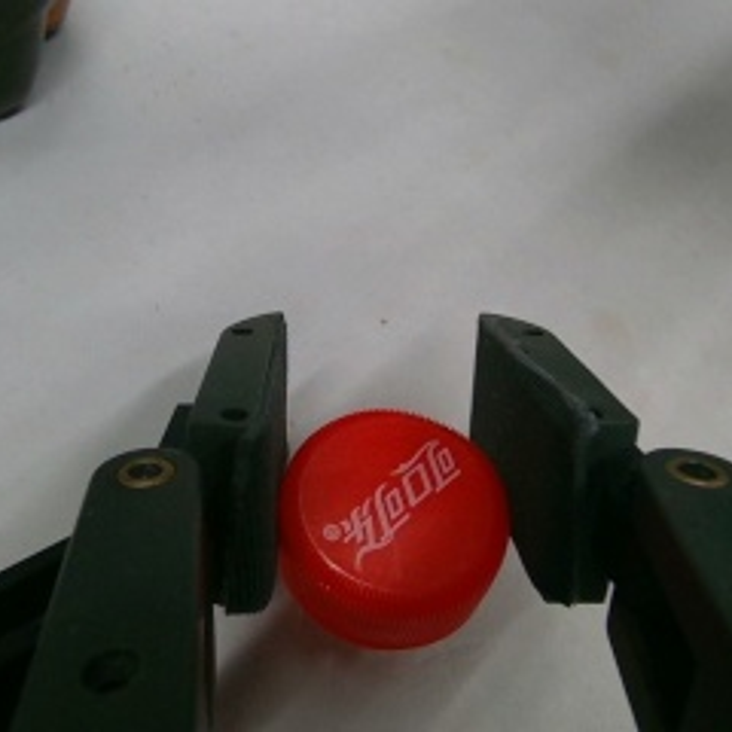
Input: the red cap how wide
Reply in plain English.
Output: Maybe 1.2 inches.
